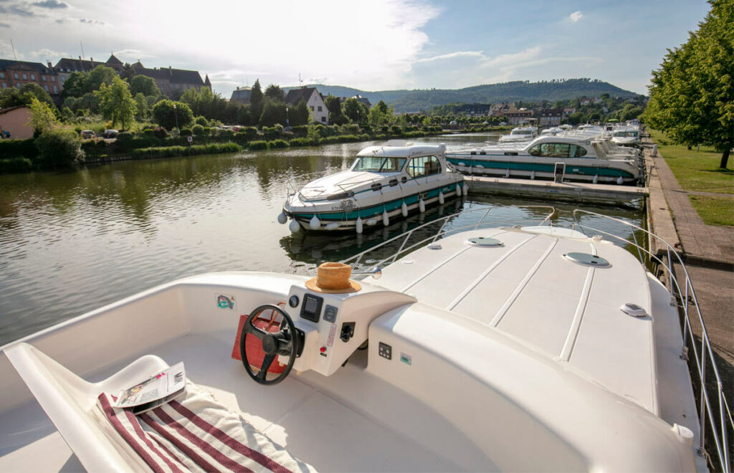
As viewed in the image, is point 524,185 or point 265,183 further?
point 265,183

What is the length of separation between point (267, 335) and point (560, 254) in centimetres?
457

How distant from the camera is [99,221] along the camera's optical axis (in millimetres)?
14531

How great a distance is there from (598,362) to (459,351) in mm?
1509

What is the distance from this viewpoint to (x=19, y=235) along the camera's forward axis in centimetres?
1291

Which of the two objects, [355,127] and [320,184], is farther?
[355,127]

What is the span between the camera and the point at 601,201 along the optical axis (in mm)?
16250

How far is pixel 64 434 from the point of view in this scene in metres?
1.79

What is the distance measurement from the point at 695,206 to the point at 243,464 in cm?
1486

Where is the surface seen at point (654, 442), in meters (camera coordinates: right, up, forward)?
(1.51, -1.08, 1.90)

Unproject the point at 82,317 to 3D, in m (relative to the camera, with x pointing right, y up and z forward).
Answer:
(-2.62, -0.75, 3.32)

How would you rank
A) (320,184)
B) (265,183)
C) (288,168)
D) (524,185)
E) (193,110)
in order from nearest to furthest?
(320,184) < (524,185) < (265,183) < (288,168) < (193,110)

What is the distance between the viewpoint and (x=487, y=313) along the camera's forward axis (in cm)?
381

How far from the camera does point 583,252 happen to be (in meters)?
5.50

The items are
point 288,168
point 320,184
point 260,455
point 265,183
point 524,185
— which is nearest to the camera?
point 260,455

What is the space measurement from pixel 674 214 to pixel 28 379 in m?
14.0

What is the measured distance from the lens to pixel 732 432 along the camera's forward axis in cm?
341

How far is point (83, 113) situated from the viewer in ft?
181

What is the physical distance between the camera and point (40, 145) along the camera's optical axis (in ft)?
102

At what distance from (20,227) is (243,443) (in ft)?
56.1

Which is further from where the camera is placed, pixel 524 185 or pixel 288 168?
pixel 288 168

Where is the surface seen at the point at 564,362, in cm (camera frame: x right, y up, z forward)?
(143, -91, 261)

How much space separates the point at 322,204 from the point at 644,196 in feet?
43.6
